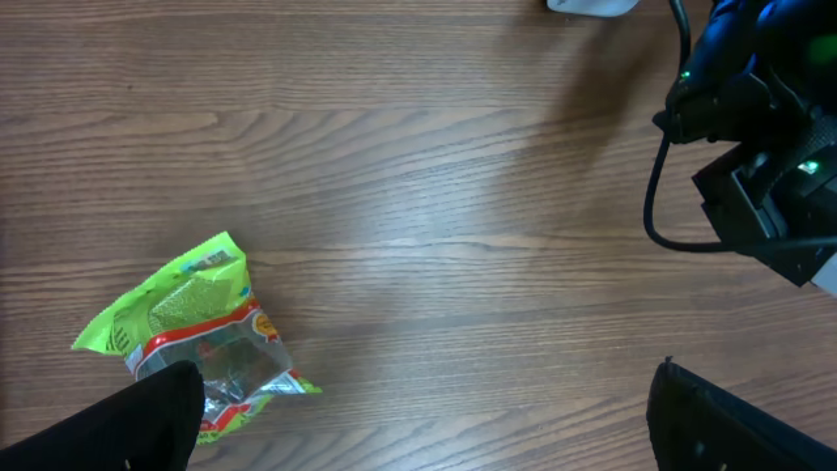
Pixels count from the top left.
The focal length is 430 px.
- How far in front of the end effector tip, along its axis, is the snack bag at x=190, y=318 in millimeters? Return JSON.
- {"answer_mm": 179}
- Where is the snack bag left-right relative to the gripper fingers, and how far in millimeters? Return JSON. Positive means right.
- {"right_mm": -168}
